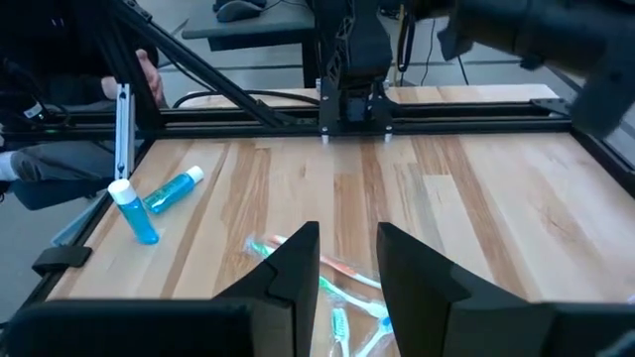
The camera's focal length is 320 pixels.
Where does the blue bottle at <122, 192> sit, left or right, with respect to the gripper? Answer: Left
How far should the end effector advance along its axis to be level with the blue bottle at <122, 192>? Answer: 22.7 cm
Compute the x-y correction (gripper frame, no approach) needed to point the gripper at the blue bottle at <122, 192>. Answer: Left: 22.6 cm, down: 8.2 cm
